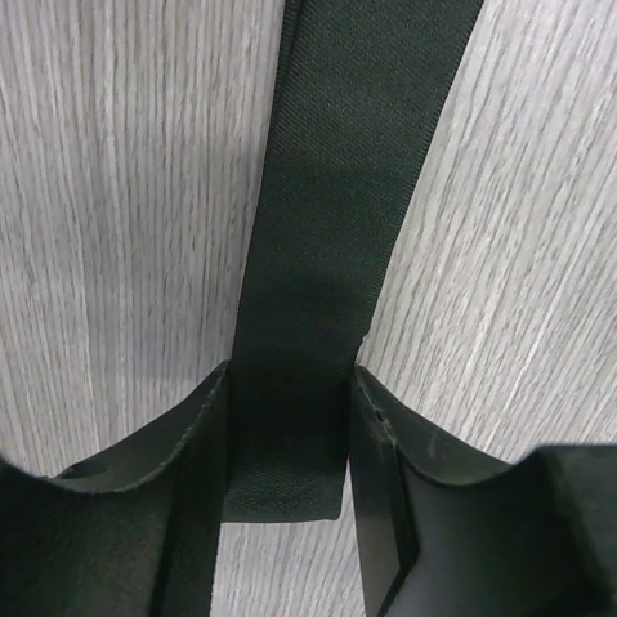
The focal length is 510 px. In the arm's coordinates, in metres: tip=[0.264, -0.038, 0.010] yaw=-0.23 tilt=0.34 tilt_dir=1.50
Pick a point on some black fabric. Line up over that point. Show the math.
Black fabric: at (369, 68)
Going straight down, the gripper lands at: (293, 372)
Error right in the image ≈ 0.017 m
Error up in the image ≈ 0.082 m
Image right, in the arm's axes = (cos(yaw), sin(yaw)) = (cos(-0.23), sin(-0.23)) = (0.974, -0.228)
Image up, in the arm's axes = (-sin(yaw), cos(yaw)) = (0.228, 0.974)
Move = error right * image right + error up * image up = 0.017 * (0.974, -0.228) + 0.082 * (0.228, 0.974) = (0.035, 0.076) m
Goal = tip + move = (0.264, -0.038) + (0.035, 0.076) = (0.299, 0.038) m
Length of the move = sqrt(0.035^2 + 0.076^2) = 0.084 m
Lined up before moving (within 0.02 m)? 0.084 >= 0.02, so no
